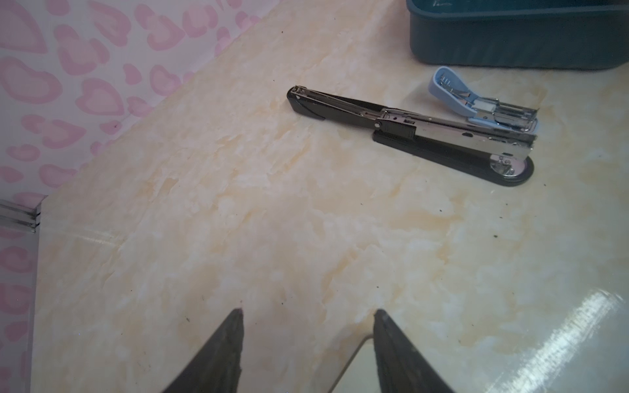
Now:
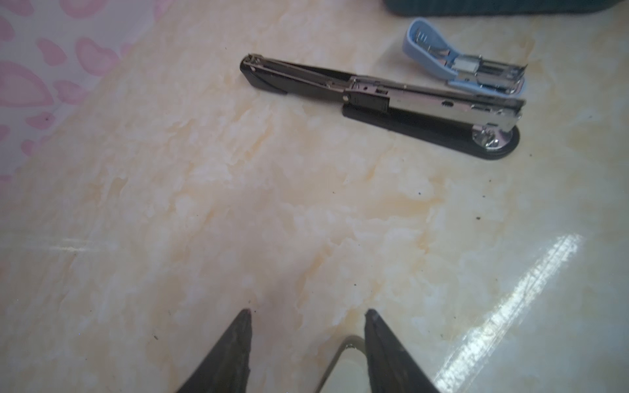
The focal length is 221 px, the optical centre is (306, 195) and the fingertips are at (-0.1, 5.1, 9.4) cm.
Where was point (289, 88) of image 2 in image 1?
[327, 114]
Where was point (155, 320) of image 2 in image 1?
[189, 304]
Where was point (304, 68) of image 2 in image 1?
[341, 100]
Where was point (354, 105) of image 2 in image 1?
[384, 132]
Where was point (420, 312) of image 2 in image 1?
[438, 317]
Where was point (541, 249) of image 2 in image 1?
[557, 268]
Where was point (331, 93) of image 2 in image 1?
[365, 121]
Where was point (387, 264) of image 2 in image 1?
[408, 271]
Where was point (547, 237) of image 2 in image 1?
[562, 258]
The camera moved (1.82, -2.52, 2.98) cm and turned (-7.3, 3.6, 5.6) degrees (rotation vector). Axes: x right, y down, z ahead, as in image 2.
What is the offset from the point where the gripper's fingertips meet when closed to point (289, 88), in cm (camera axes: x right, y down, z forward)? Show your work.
Match in image 1: (327, 114)
Lens distortion: small, but non-square pixels can throw off triangulation
Estimated depth ≈ 25.1 cm
Right of the camera ≈ -2.0 cm
Down from the camera ≈ -11.5 cm
From the fingertips = (right, down, depth) − fingertips = (-2.0, -11.5, 25.1) − (-0.1, 5.1, 9.4) = (-1.9, -16.6, 15.7) cm
Is that point where the fingertips would close? no
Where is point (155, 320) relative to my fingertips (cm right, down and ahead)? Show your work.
Match in image 1: (189, 304)
Lens distortion: small
Without the rotation = (189, 304) rotated by (7.3, -3.6, -5.6) degrees = (188, 285)
Disparity in y = 285 − 320 = -35 px
Pixels from centre = 285 − 195 = 90 px
Depth = (focal length × move down − pixels from centre × move ahead) / disparity = (221 × (-2.52) − 90 × 2.98) / (-35) = (-556.92 − 268.2) / (-35) = -825.12 / (-35) = 23.6 cm
Right of the camera ≈ -16.2 cm
Down from the camera ≈ 12.5 cm
From the fingertips = (right, down, depth) − fingertips = (-16.2, 12.5, 23.6) − (-0.1, 5.1, 9.4) = (-16.1, 7.4, 14.2) cm
Is that point where the fingertips would close? no
